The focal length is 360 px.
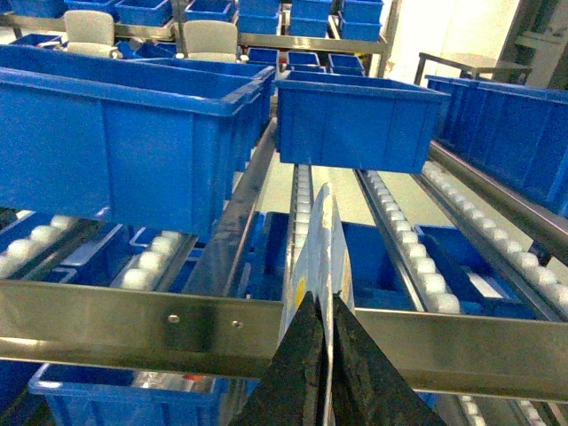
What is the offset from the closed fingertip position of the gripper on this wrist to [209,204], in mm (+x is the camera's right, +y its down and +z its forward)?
(-107, -41, 330)

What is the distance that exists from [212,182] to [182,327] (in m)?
0.180

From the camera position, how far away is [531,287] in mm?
443

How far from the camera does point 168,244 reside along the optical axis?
42.1 cm

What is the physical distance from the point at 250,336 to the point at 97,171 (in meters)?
0.275

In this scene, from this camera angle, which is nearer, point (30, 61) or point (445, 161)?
point (30, 61)

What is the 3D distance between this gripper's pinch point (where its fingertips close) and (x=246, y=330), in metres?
0.225

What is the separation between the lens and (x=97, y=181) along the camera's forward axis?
42.7cm

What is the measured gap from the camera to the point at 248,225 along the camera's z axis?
45.8cm

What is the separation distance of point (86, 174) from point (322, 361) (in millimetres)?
432

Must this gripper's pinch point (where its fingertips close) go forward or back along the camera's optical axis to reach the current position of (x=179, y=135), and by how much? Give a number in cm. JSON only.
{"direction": "forward", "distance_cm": 29.0}

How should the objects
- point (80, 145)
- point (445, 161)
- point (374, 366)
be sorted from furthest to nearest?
point (445, 161)
point (80, 145)
point (374, 366)

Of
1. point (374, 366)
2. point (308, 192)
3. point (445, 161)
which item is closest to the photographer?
point (374, 366)

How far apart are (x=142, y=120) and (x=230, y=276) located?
0.196 metres

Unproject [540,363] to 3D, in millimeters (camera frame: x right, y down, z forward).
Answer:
(224, 130, 317)

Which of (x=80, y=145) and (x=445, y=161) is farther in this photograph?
(x=445, y=161)

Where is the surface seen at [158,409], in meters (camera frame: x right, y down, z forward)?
(-0.238, 0.343, 0.635)

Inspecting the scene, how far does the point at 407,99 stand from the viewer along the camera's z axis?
0.692 metres

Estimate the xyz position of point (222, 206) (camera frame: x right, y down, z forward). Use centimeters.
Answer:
(-8.9, -1.7, 46.7)

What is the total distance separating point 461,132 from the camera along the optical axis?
877 mm

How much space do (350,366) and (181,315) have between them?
26.5cm

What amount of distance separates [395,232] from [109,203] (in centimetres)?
39.2

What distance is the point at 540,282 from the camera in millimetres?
430

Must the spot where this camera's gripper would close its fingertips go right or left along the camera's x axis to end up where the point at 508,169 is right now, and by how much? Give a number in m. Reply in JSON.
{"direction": "right", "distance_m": 0.415}

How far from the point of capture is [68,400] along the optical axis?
0.644m

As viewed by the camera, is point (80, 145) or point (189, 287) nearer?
point (189, 287)

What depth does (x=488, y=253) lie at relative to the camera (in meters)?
0.537
